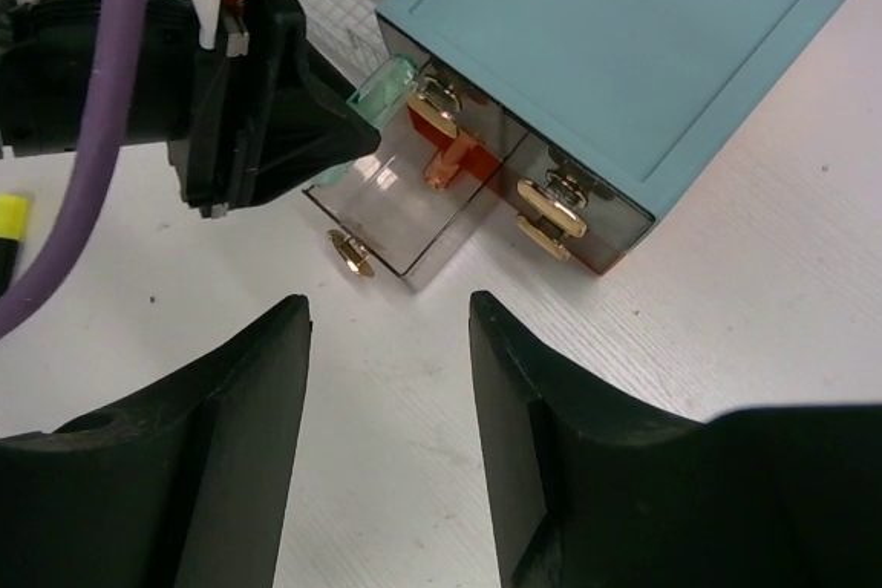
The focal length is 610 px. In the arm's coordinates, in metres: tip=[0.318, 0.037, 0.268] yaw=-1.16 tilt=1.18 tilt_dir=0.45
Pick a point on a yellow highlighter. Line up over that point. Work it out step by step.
Yellow highlighter: at (3, 231)
Where the gripper would land: (445, 374)
Error right in the picture ≈ -0.322 m
Error up in the picture ≈ 0.107 m
Picture right, in the arm's axes = (cos(yaw), sin(yaw)) = (cos(-1.16), sin(-1.16)) = (0.399, -0.917)
Picture up, in the arm's axes = (-sin(yaw), cos(yaw)) = (0.917, 0.399)
Move = error right * picture right + error up * picture up = -0.322 * (0.399, -0.917) + 0.107 * (0.917, 0.399) = (-0.030, 0.338) m
New position = tip + move = (0.318, 0.037) + (-0.030, 0.338) = (0.288, 0.375) m
Distance to move = sqrt((-0.030)^2 + 0.338^2) = 0.339 m
Lined up to begin with (within 0.02 m)? 0.339 >= 0.02, so no
